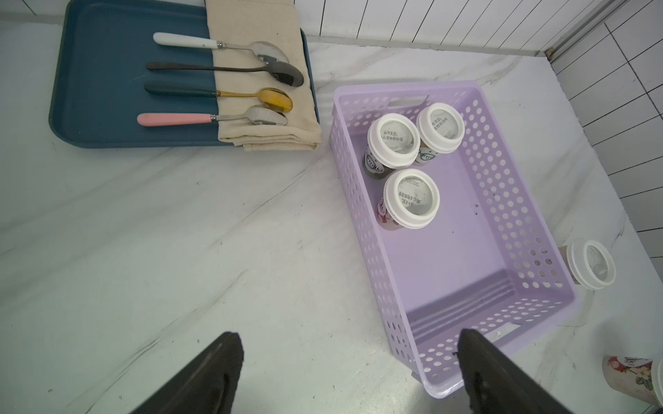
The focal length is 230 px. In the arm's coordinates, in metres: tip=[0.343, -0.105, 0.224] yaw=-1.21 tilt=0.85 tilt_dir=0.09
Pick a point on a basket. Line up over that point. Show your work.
Basket: pixel (502, 200)
Going straight down, the gripper lands at: (292, 310)
Gap right in the image ≈ 0.309 m
Gap up in the image ≈ 0.146 m
Image right, in the arm's axes = (cos(yaw), sin(yaw)) = (cos(-1.21), sin(-1.21)) = (0.353, -0.936)
Image up, in the arm's axes = (-sin(yaw), cos(yaw)) = (0.936, 0.353)
Move = gap right × image right + gap up × image up = 0.309 × (0.353, -0.936) + 0.146 × (0.936, 0.353) = (0.246, -0.238) m
New position = tip + move = (0.343, -0.105) + (0.246, -0.238) = (0.589, -0.343) m
Distance to move = √(0.246² + (-0.238)²) = 0.342 m
Lined up to begin with (within 0.02 m)? 0.342 ≥ 0.02, so no
